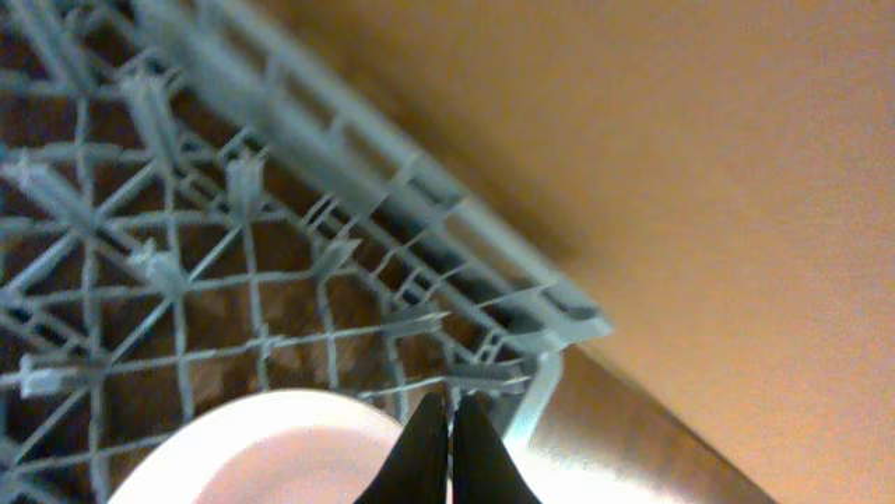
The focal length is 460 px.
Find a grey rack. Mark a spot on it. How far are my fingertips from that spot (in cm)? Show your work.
Where the fingertips would meet: pixel (442, 417), depth ≈ 9.5 cm
Grey rack: pixel (389, 205), depth ≈ 27.0 cm
Forward = object depth − fingertip depth = 27.0 − 9.5 = 17.5 cm
Right of the fingertips ≈ -3.2 cm
Down from the fingertips ≈ -6.2 cm
Total distance = √(forward² + right² + down²) = √(17.5² + (-3.2)² + (-6.2)²) = 18.8 cm
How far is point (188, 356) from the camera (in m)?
0.244
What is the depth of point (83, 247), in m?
0.232
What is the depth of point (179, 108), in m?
0.270
